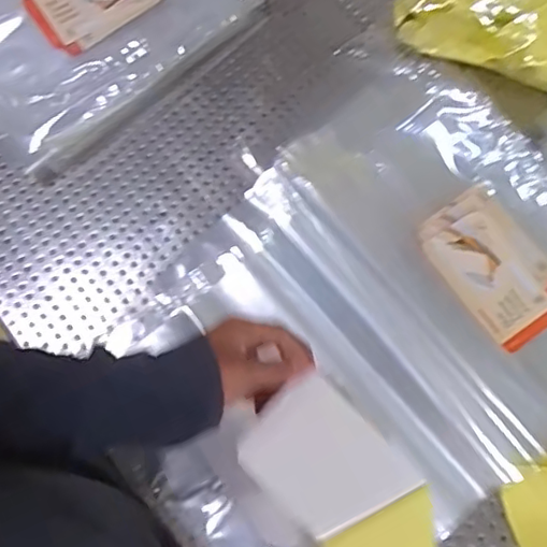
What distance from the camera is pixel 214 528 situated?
56.4cm

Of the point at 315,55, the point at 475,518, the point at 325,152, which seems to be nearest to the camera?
the point at 475,518

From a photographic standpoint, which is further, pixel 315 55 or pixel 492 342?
pixel 315 55

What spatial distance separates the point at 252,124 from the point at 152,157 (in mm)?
117

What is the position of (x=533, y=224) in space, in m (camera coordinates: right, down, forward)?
(0.262, -0.051, 0.631)

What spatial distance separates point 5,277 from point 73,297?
70mm

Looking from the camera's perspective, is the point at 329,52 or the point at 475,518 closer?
the point at 475,518

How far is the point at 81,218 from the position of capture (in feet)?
2.127

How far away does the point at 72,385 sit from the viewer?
0.426 m

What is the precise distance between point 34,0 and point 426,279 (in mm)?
522

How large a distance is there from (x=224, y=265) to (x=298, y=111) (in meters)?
0.200

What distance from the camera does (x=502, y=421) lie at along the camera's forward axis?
57.4 cm

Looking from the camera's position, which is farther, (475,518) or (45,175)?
(45,175)

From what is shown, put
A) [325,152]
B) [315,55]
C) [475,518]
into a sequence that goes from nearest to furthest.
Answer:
[475,518] → [325,152] → [315,55]

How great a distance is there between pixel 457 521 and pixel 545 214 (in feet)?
1.008

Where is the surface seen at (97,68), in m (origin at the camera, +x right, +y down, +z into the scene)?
(-0.192, -0.224, 0.665)

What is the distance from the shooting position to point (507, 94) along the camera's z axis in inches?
28.02

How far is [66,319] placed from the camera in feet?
2.041

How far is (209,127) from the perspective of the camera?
0.686 meters

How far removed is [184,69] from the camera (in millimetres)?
692

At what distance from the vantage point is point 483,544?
57.2cm

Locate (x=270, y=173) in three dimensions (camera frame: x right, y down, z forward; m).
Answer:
(-0.004, -0.106, 0.649)

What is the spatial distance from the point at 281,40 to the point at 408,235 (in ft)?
0.922
